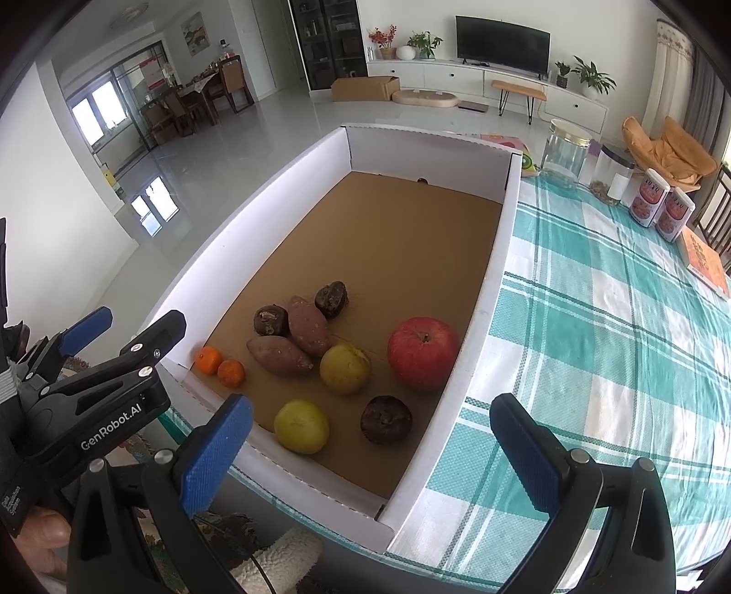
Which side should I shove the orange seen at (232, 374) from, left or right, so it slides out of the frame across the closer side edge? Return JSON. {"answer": "right"}
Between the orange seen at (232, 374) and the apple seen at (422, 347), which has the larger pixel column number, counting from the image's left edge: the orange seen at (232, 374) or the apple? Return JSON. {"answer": "the apple"}
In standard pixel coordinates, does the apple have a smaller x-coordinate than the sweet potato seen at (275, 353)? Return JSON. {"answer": "no"}
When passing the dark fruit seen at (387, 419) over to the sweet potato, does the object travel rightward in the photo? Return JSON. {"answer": "no"}
